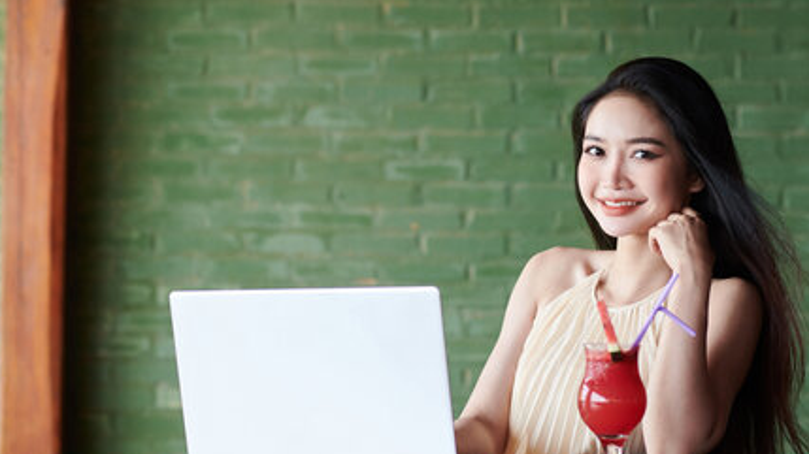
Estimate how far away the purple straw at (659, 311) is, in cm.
182.0
